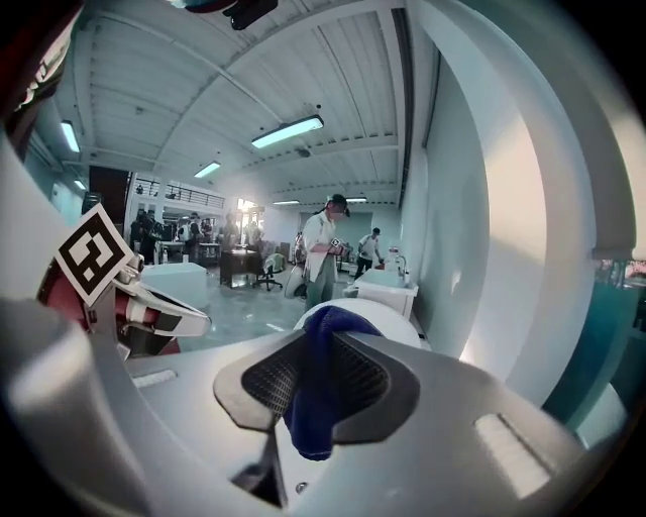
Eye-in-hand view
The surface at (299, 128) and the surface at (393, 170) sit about 92.4 inches from each other.
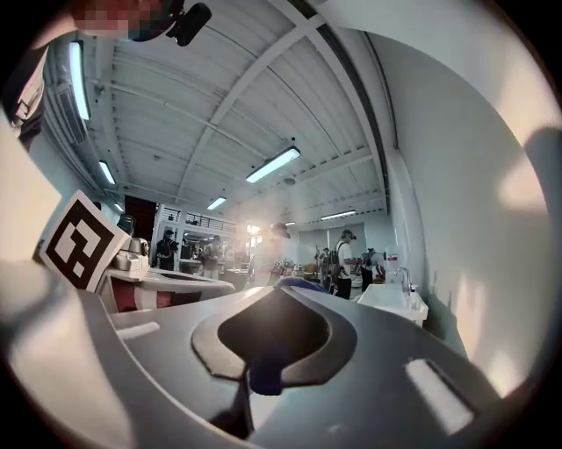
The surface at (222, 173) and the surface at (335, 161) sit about 94.2 inches from each other.
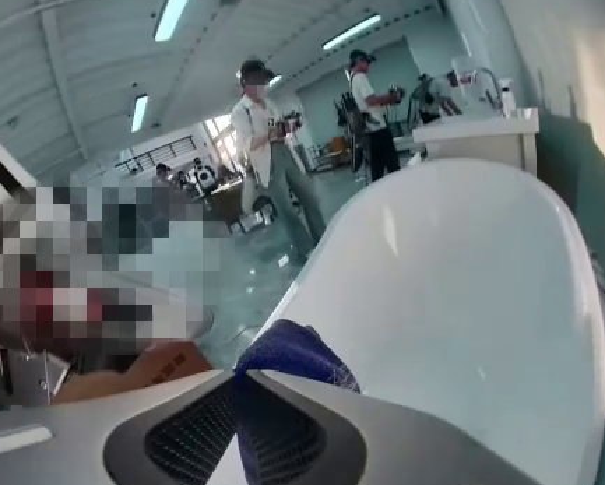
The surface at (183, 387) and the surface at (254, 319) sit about 55.5 inches from each other.
